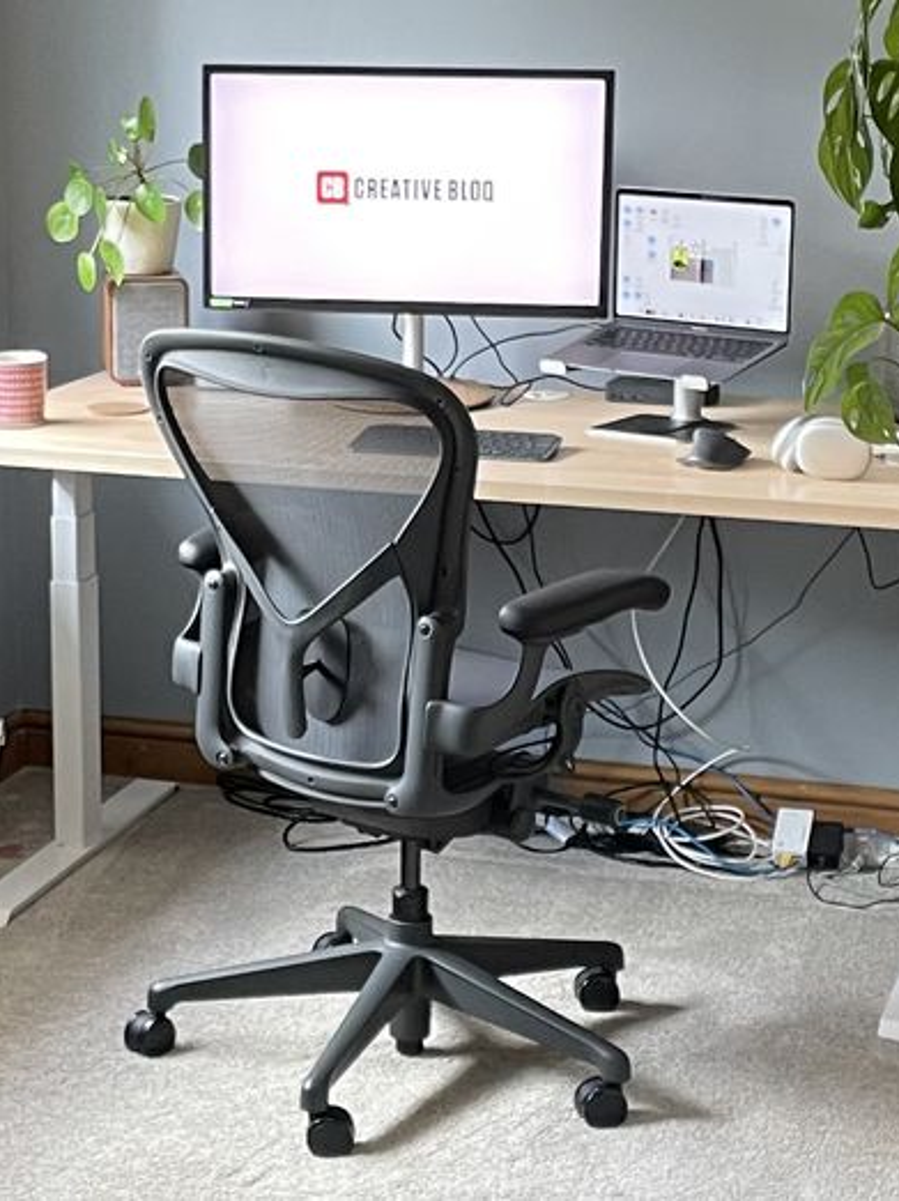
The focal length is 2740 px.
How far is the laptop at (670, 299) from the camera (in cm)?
394.5
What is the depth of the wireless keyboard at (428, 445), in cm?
302.5
